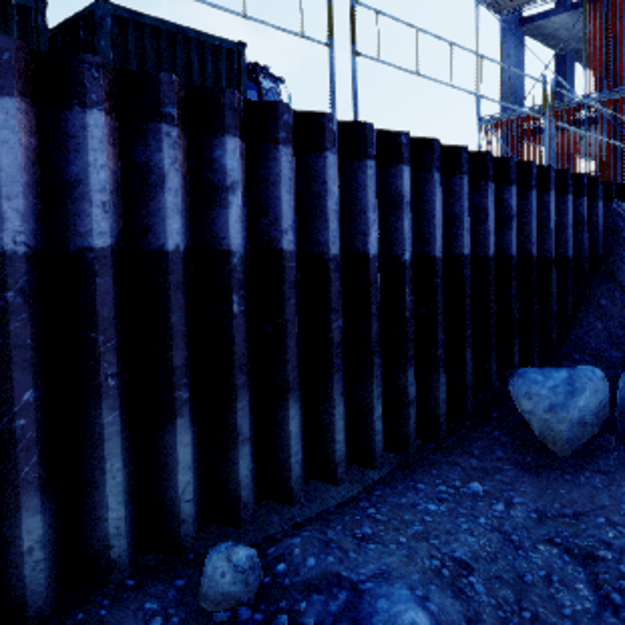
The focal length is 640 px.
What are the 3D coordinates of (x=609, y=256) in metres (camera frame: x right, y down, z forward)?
(4.48, -0.84, 8.98)

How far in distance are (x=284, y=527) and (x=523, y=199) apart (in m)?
5.07

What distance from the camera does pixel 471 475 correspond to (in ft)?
20.0

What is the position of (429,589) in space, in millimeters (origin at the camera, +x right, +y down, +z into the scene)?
(840, 1953, 4437)

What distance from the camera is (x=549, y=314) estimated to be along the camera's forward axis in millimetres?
8372

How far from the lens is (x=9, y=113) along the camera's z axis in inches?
166

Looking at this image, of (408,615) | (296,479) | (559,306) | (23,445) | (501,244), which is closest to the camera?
(408,615)

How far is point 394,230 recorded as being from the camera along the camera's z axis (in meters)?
6.42

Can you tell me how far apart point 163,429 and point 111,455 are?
0.41 meters

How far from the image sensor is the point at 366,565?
15.4 feet

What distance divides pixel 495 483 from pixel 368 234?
8.75 feet

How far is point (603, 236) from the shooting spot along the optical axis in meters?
9.37

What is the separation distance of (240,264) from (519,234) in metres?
4.31

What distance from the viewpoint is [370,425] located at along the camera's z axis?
20.3 feet

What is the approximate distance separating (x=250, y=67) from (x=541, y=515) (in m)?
13.1

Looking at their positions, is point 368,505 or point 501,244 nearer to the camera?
point 368,505

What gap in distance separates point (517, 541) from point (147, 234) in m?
3.73

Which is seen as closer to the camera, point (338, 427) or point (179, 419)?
point (179, 419)

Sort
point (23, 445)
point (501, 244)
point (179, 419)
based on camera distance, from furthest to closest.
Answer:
point (501, 244)
point (179, 419)
point (23, 445)

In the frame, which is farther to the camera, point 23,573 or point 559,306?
point 559,306

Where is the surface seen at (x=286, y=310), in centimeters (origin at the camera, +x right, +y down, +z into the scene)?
(-17, -1, 551)

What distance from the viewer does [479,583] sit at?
4.64 meters

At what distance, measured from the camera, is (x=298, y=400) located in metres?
5.61
